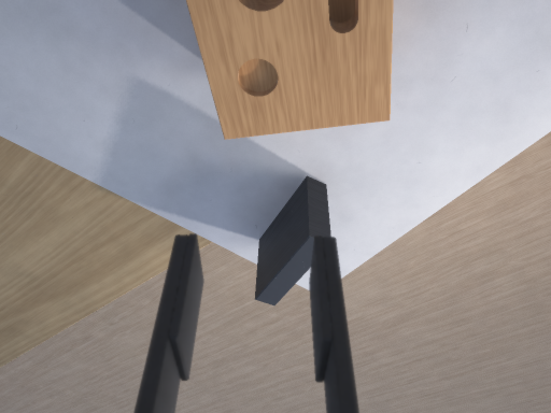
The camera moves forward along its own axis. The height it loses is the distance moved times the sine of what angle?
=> 47°.
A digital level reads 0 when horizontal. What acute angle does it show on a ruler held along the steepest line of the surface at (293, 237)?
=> 90°.
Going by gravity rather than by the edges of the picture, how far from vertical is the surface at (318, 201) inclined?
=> 0°.
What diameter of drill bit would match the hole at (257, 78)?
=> 2.1 cm.
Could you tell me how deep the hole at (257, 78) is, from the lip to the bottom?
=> 0.5 cm.
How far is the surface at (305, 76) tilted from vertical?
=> 90°.
